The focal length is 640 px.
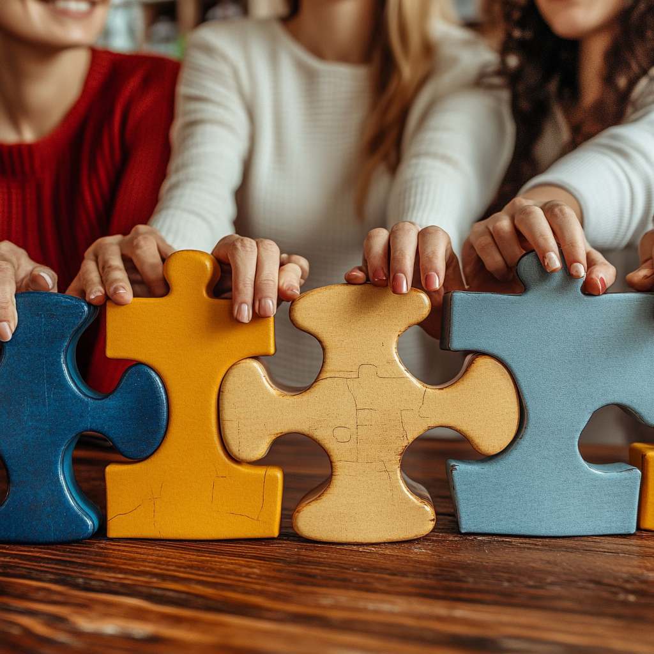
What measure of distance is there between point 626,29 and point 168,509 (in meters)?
1.05

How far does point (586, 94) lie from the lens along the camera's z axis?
114 centimetres

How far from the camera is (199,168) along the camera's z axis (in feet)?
3.55

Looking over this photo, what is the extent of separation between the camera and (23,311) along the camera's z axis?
642mm

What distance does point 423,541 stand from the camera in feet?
2.10

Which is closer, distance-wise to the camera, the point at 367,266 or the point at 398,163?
the point at 367,266

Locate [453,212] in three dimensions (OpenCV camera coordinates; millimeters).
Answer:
(199, -180, 1008)

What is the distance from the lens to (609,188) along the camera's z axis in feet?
3.03

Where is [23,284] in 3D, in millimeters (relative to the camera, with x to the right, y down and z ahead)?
(-336, -47, 707)

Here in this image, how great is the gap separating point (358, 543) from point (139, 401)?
26cm

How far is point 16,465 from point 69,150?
0.73 m

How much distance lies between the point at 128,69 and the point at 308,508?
0.98m

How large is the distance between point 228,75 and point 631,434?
102 centimetres

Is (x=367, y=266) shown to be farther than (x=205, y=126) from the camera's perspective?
No

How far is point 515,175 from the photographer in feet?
3.78

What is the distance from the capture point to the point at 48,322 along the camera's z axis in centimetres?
64

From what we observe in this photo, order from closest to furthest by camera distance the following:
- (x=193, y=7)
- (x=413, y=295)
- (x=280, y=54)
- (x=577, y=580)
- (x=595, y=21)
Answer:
(x=577, y=580) < (x=413, y=295) < (x=595, y=21) < (x=280, y=54) < (x=193, y=7)

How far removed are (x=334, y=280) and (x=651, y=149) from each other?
0.59 meters

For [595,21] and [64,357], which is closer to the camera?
[64,357]

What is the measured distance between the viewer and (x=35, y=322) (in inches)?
25.3

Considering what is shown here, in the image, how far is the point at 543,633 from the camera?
46 cm

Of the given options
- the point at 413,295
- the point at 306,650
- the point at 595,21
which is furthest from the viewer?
the point at 595,21

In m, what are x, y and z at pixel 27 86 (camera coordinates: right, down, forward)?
(-0.55, -0.44, 1.18)
